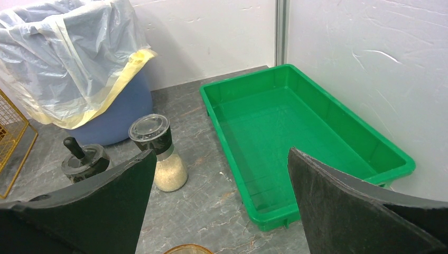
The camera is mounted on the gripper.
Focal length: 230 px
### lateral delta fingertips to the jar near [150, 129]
My estimate is 10.5 cm left.

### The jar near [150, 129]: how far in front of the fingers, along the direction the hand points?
The jar near [150, 129]: 13.0 cm.

